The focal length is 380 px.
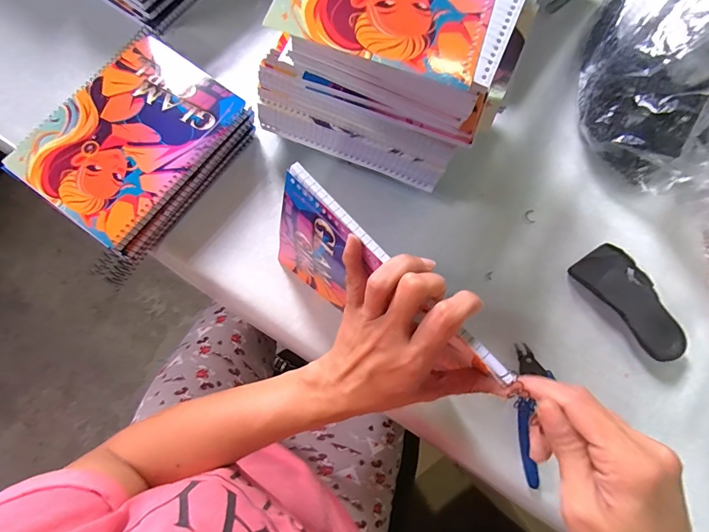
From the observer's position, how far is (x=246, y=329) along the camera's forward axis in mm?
560

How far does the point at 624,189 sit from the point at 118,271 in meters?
0.538

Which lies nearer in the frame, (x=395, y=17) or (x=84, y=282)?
(x=395, y=17)

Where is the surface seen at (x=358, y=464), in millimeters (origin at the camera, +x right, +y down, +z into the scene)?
(3, 254, 492)

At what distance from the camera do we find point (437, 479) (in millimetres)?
1144

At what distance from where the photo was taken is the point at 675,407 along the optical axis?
1.297ft

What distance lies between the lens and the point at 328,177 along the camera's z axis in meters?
0.419

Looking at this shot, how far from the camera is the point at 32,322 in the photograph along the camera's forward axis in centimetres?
106.0

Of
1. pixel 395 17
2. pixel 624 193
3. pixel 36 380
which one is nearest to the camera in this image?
pixel 395 17

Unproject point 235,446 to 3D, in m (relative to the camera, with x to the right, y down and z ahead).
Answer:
(-0.094, 0.141, 0.291)

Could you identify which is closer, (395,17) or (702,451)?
(395,17)

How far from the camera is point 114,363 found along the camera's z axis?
106.5 centimetres

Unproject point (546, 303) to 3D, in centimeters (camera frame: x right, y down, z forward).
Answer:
(19.3, 3.9, 41.4)

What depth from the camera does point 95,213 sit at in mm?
333

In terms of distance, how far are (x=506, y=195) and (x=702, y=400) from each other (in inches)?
10.47

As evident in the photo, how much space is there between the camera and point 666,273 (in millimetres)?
428

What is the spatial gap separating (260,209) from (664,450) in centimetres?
36.0

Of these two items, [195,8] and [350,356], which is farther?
[195,8]

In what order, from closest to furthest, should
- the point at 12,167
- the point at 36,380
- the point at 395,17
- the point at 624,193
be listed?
the point at 395,17 → the point at 12,167 → the point at 624,193 → the point at 36,380

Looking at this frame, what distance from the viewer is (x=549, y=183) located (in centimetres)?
45.1

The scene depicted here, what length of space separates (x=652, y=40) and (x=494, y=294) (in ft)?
0.886

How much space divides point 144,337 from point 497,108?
1.117m

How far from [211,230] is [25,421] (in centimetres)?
108.7
